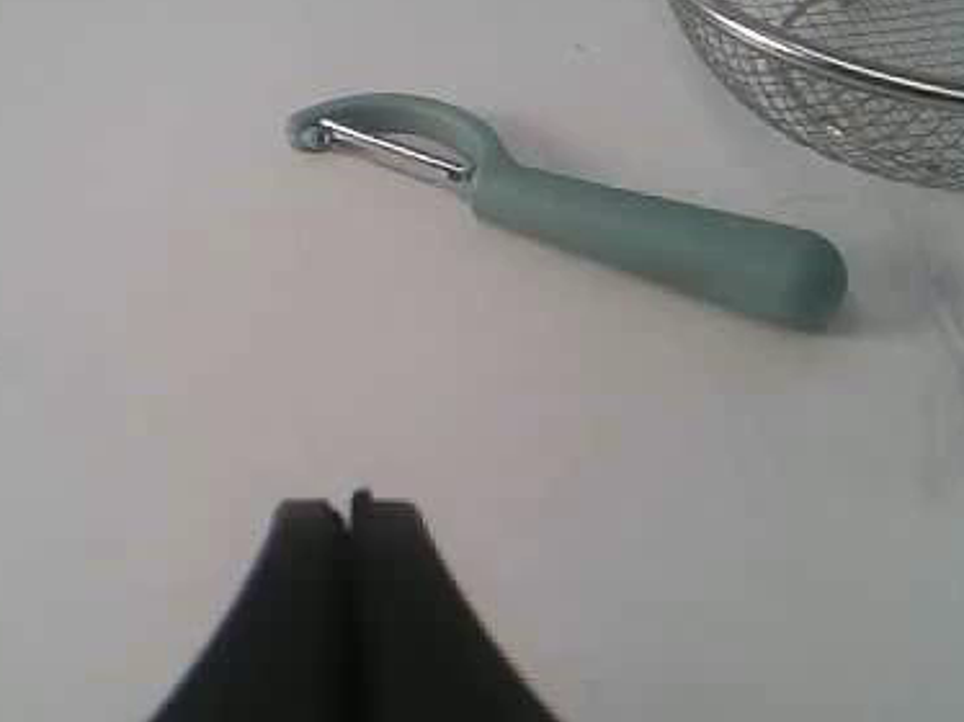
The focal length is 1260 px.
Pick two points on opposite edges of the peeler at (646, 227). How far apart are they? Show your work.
Physical size ≈ 16.4 cm
Opposite edges: (307, 108), (847, 298)
Apparent size = √((847 − 307)² + (298 − 108)²) = 572 px
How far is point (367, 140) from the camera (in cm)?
37.8
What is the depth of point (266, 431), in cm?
29.9
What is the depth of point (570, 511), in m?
0.275
